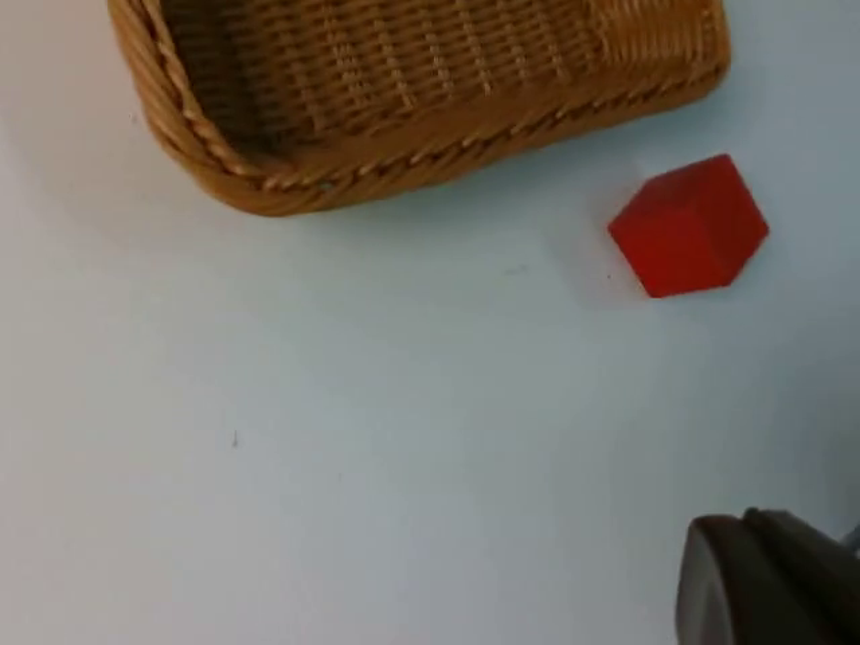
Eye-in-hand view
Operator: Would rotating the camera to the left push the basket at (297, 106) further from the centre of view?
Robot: no
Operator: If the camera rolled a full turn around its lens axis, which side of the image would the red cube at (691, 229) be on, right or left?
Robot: right
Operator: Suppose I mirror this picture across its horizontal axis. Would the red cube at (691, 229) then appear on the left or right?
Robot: right
